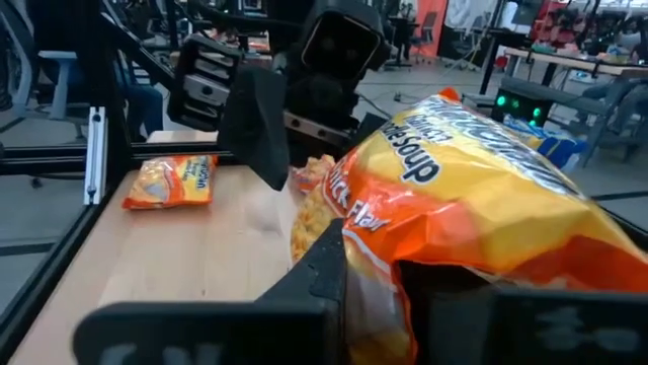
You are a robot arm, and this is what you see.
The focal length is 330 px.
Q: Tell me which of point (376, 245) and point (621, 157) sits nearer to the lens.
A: Point (376, 245).
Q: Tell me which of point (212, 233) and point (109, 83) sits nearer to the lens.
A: Point (212, 233).
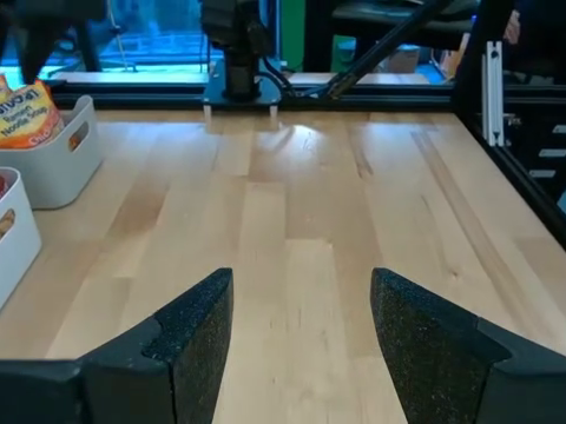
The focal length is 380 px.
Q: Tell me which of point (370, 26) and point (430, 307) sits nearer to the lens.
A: Point (430, 307).
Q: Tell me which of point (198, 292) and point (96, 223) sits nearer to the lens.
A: Point (198, 292).
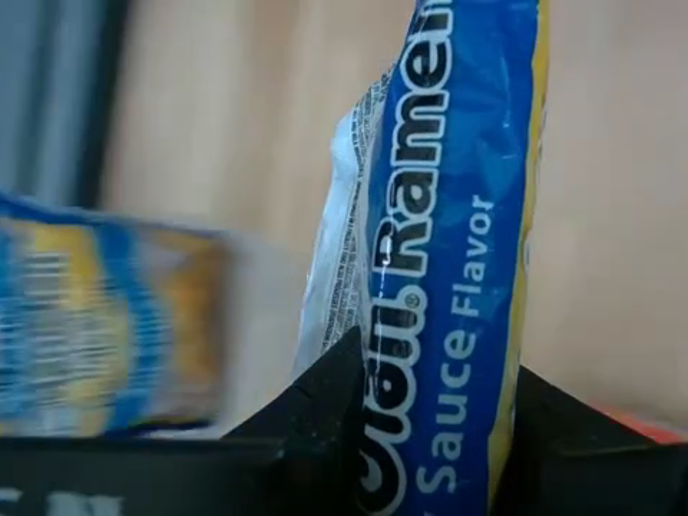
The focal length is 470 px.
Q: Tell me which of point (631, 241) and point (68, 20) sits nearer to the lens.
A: Point (631, 241).
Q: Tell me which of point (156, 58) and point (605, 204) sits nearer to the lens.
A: Point (605, 204).
